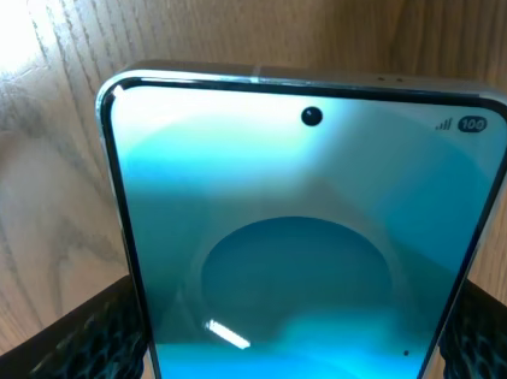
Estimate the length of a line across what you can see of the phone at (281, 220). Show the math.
Real span ≈ 7.2 cm
Edge pixels: (121, 220), (488, 220)
Span in the image = 488 - 121 = 367 px
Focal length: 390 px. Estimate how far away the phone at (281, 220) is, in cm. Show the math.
Depth = focal length × real span / span in the image = 390 × 7.2 / 367 = 7.7 cm
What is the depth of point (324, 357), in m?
0.10
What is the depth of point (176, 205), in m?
0.07
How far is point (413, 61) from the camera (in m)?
0.23
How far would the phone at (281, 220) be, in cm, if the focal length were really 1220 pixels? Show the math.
Depth = focal length × real span / span in the image = 1220 × 7.2 / 367 = 23.9 cm
